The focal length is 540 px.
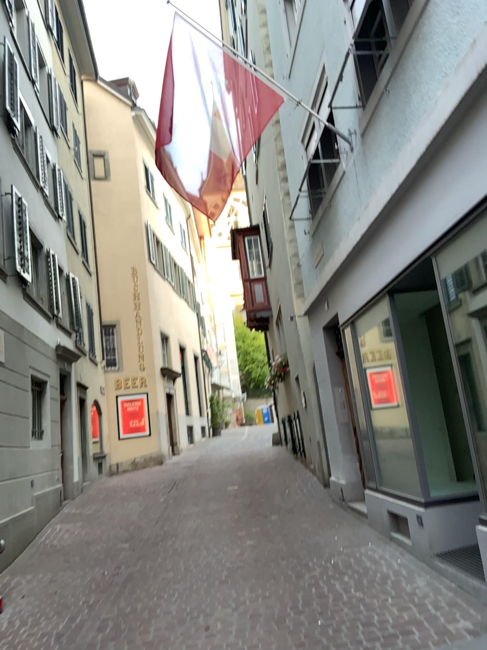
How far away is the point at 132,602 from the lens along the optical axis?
4664 mm

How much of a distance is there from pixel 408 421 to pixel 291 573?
166 centimetres

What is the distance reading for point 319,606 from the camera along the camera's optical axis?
13.1 feet

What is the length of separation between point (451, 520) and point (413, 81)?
3.40 meters

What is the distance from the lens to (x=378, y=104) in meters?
4.71

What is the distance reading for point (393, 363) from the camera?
4926 mm

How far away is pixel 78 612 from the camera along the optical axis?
4621 mm

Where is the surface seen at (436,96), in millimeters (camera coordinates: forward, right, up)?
(3311, 1167, 1378)

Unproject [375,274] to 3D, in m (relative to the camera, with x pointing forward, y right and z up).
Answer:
(4.96, 1.19, 0.45)

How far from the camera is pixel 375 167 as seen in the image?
4648 millimetres

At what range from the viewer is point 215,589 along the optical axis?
4652mm

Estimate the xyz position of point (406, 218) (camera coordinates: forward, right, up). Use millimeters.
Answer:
(4211, 1249, 810)

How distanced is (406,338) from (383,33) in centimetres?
244

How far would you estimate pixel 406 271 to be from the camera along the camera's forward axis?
4234 millimetres

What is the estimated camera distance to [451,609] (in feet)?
11.7
